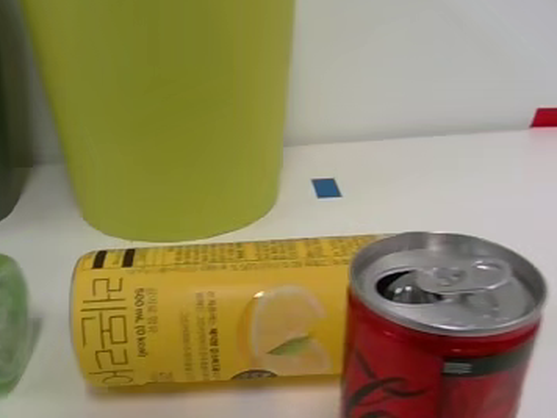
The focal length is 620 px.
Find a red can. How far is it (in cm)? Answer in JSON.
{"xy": [420, 332], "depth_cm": 15.5}
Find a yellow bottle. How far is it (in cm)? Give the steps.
Pixel: (262, 307)
Opposite edges: (221, 243), (228, 379)
Size in the image = sqrt((228 - 221)^2 + (379 - 243)^2) = 136 px
Real size: about 6.1 cm
Depth = focal length * real size / size in the image = 620 * 6.1 / 136 = 27.8 cm
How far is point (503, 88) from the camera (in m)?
0.560
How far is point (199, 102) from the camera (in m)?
0.373
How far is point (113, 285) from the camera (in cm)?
26.4
